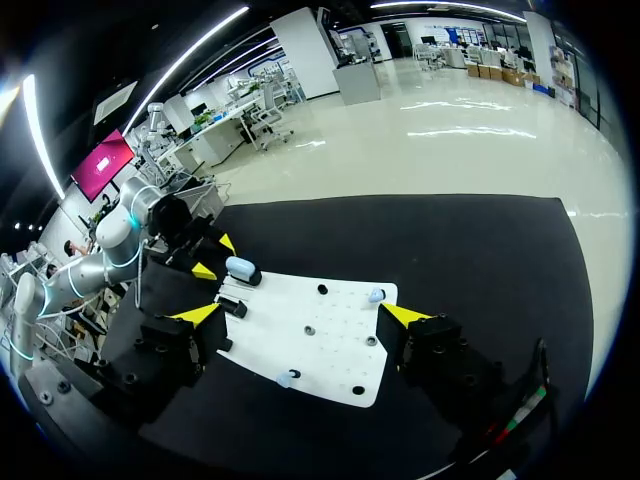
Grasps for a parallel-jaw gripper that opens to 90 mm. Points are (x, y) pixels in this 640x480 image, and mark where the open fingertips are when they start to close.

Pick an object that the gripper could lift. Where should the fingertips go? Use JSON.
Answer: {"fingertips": [[287, 395], [294, 361]]}

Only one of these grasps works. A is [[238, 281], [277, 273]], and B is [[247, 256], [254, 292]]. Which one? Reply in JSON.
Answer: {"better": "B", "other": "slips"}

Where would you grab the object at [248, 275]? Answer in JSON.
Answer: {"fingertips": [[240, 289], [253, 259]]}

